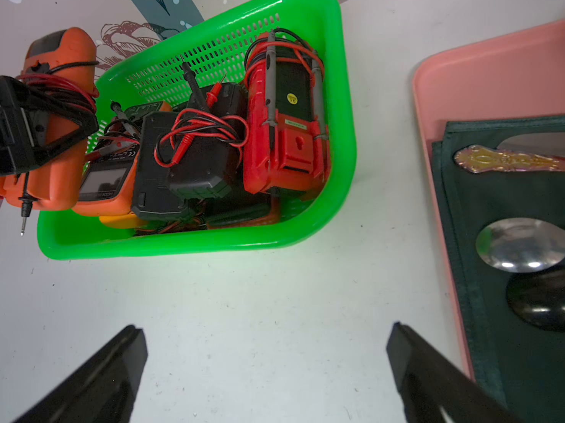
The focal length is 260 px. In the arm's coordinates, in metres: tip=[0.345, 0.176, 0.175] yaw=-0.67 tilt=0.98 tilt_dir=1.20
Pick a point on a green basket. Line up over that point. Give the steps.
Green basket: at (299, 8)
Where the gripper would land: (338, 331)
Error right in the picture ≈ 0.007 m, after correcting for the viewing angle (in raw pixels, the point is left of the landing spot)
Error up in the picture ≈ 0.291 m
Picture right, in the arm's axes = (cos(yaw), sin(yaw)) = (cos(-0.67), sin(-0.67)) = (0.784, -0.621)
Picture up, in the arm's axes = (-sin(yaw), cos(yaw)) = (0.621, 0.784)
Move = error right · picture right + error up · picture up = 0.007 · (0.784, -0.621) + 0.291 · (0.621, 0.784) = (0.186, 0.224) m
Goal = tip + move = (0.345, 0.176) + (0.186, 0.224) = (0.531, 0.400) m
Length of the move = √(0.186² + 0.224²) = 0.291 m
Already lined up (within 0.02 m)? 0.291 ≥ 0.02, so no
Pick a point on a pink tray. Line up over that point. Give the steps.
Pink tray: at (547, 70)
Where the gripper would land: (338, 331)
Error right in the picture ≈ 0.211 m
Error up in the picture ≈ 0.203 m
Picture right, in the arm's axes = (cos(yaw), sin(yaw)) = (cos(-0.67), sin(-0.67)) = (0.784, -0.621)
Picture up, in the arm's axes = (-sin(yaw), cos(yaw)) = (0.621, 0.784)
Move = error right · picture right + error up · picture up = 0.211 · (0.784, -0.621) + 0.203 · (0.621, 0.784) = (0.291, 0.028) m
Goal = tip + move = (0.345, 0.176) + (0.291, 0.028) = (0.636, 0.204) m
Length of the move = √(0.291² + 0.028²) = 0.292 m
Already lined up (within 0.02 m)? 0.292 ≥ 0.02, so no
